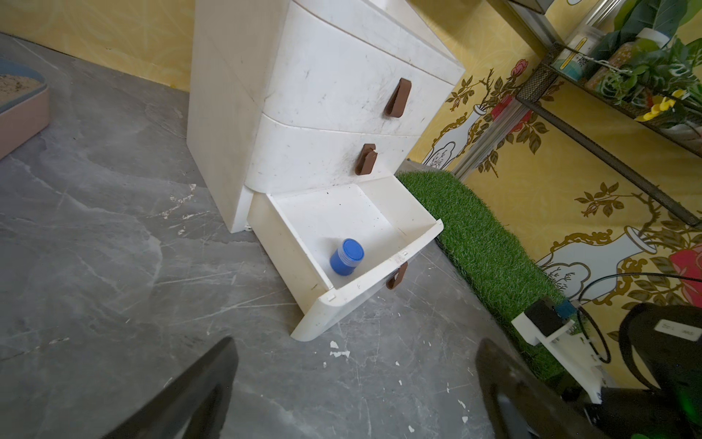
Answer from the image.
I'd like the distance from the camera to the spot at column 122, row 398. Report lengths in centimetres. Format: JSON Answer: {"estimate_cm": 17}
Estimate the camera's range to the spot at column 518, row 265. Report lengths in centimetres. Format: JSON Answer: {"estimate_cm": 57}
How long would a straight line from the spot at column 370, row 137 to the spot at column 331, row 33 be (centimetres)? Format: JSON Answer: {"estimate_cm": 13}
